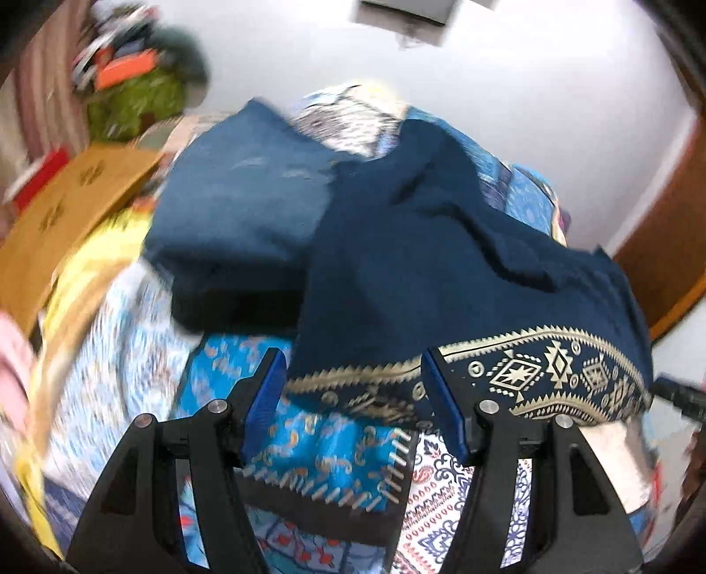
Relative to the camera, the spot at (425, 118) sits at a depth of 0.532 m.
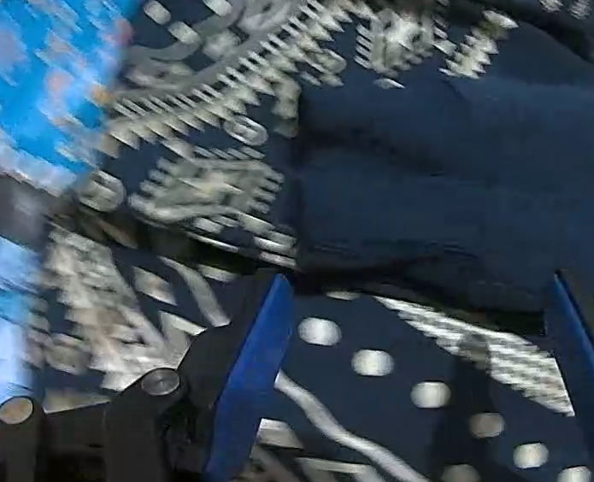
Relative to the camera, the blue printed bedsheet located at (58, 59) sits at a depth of 0.226 m.
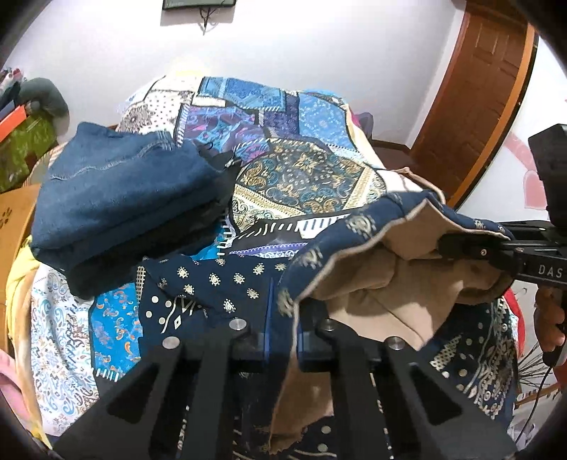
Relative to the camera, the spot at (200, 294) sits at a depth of 0.169 m.
